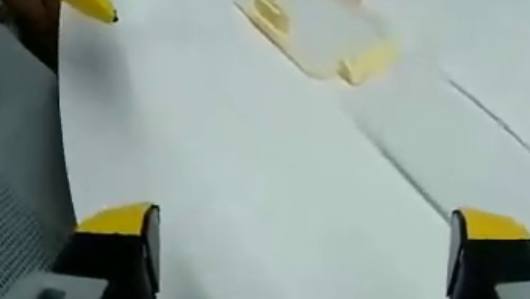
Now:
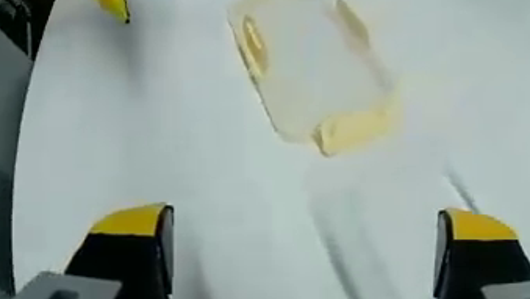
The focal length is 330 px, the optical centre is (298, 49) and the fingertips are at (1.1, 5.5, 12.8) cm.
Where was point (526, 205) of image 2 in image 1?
[528, 105]
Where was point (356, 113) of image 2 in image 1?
[367, 51]
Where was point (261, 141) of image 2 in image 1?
[294, 85]
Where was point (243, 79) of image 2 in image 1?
[262, 43]
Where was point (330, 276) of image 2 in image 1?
[389, 171]
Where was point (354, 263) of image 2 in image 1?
[404, 158]
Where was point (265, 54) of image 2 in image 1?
[284, 17]
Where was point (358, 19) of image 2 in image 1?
out of view
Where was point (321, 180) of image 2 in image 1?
[354, 103]
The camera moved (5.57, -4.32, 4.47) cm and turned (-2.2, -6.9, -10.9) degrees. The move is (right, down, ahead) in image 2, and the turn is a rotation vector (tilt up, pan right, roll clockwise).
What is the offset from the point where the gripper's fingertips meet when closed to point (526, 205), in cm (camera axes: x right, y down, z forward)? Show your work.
Match in image 1: (528, 105)
Lens distortion: too large to triangulate
Depth by eye ≈ 19.6 cm
Right of the camera ≈ 18.3 cm
Down from the camera ≈ 12.5 cm
Offset = (right, down, depth) - fingertips = (18.3, 12.5, 19.6) - (1.1, 5.5, 12.8) = (17.2, 7.0, 6.8) cm
Would closing now pinch that exact spot? no
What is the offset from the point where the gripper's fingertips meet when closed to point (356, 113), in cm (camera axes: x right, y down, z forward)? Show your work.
Match in image 1: (367, 51)
Lens distortion: small
Without the rotation = (367, 51) rotated by (2.2, 6.9, 10.9) degrees = (409, 56)
Parallax in y = 56 - 113 = -57 px
Pixels from centre = 56 - 49 = 7 px
Depth = (focal length × move down - pixels from centre × move ahead) / parallax = (330 × (-4.32) - 7 × 4.47) / (-57) = (-1425.6 - 31.29) / (-57) = -1456.89 / (-57) = 25.6 cm
Right of the camera ≈ 4.7 cm
Down from the camera ≈ 5.0 cm
Offset = (right, down, depth) - fingertips = (4.7, 5.0, 25.6) - (1.1, 5.5, 12.8) = (3.6, -0.5, 12.8) cm
Would closing now pinch that exact spot? no
